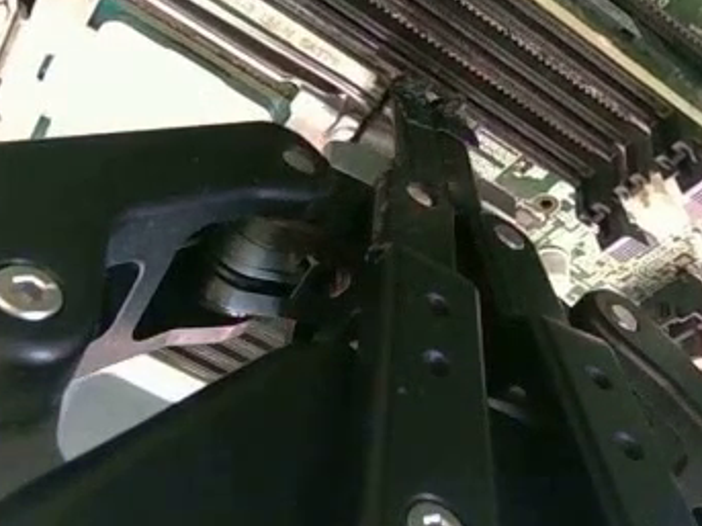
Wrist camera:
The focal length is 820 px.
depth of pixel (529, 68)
147 mm

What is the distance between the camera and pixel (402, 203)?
116 mm

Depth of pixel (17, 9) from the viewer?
154 mm

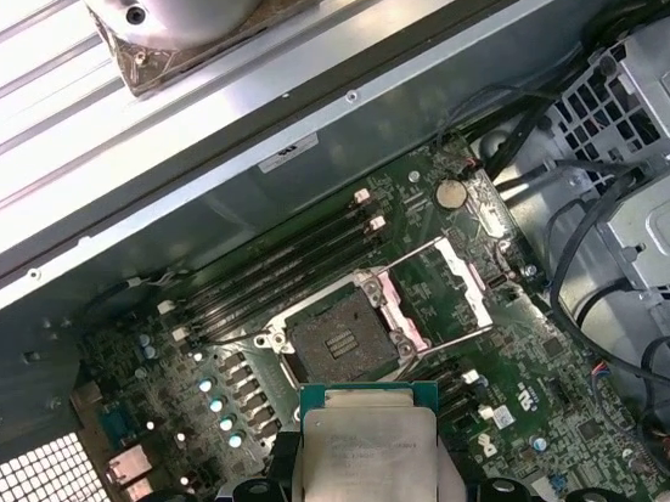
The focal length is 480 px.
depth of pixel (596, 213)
256 mm

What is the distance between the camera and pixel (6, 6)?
370 mm

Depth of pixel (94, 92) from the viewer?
367 mm

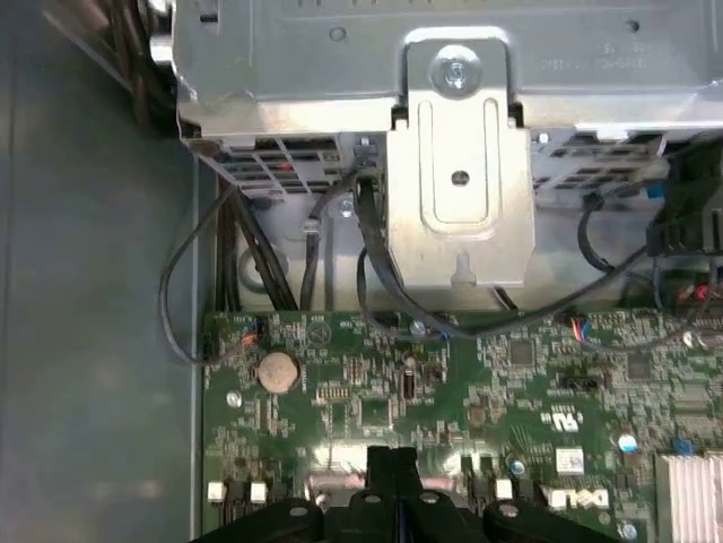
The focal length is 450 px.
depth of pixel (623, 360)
222 mm

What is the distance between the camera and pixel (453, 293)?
239 mm

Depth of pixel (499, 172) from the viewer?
148 mm

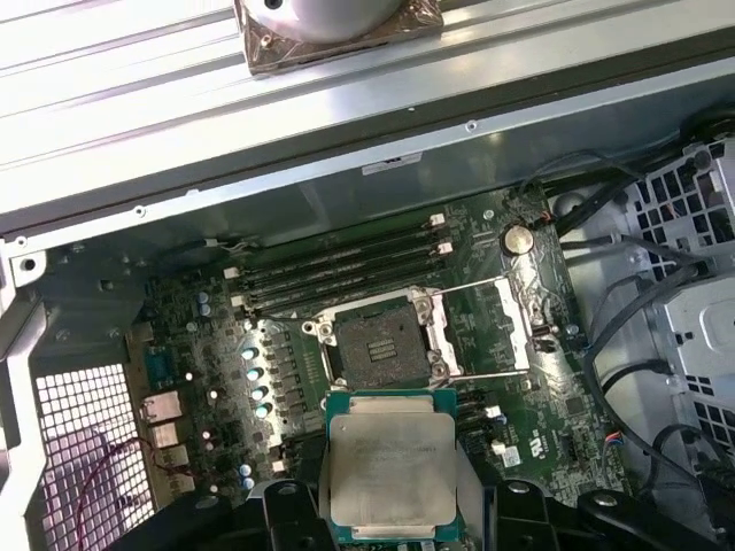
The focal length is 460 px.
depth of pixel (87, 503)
228 mm

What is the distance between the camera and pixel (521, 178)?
320 mm

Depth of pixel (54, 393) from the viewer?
227 mm

